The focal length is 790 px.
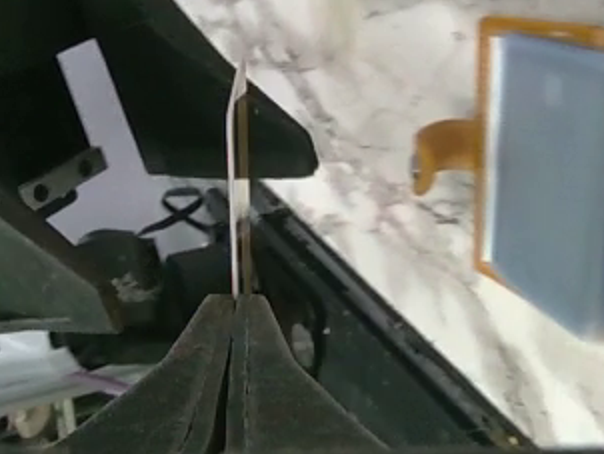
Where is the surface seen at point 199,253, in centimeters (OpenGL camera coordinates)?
(-7.4, -1.8, -56.2)

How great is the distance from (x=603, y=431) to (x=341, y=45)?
0.737ft

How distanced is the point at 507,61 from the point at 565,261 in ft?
0.24

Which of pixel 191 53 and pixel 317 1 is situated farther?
pixel 317 1

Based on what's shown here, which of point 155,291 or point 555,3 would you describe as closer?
point 555,3

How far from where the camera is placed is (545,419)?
1.045ft

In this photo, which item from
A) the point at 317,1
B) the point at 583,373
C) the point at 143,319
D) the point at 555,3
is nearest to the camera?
the point at 555,3

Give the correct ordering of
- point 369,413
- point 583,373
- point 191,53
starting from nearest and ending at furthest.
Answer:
1. point 191,53
2. point 583,373
3. point 369,413

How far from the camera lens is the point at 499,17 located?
0.29 m

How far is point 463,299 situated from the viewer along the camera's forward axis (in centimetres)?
35.3

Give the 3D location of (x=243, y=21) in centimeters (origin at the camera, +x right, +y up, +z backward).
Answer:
(-4.0, 13.9, -52.5)

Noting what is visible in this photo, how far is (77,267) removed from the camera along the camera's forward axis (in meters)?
0.17

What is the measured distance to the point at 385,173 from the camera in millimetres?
394

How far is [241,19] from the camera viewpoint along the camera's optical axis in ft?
1.72

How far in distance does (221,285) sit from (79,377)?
11.2 centimetres

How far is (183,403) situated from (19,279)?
4.15 inches

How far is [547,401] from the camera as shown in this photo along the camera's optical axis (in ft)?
1.03

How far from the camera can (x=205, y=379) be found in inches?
3.85

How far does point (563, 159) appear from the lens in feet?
0.85

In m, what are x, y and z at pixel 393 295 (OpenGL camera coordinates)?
(0.047, -0.035, -0.410)

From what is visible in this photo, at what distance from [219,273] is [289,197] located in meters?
0.08

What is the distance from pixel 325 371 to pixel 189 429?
1.434 feet

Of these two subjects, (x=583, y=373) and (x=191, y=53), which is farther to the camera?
(x=583, y=373)
